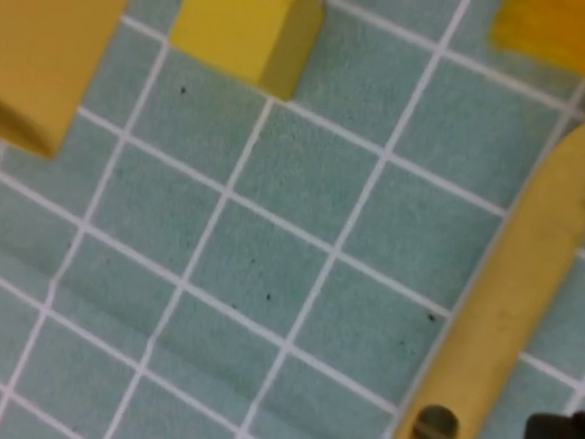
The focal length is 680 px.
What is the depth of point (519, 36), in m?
0.230
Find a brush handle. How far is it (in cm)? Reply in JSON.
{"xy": [557, 212], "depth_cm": 22.1}
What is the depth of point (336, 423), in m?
0.260
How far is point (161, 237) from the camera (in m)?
0.274
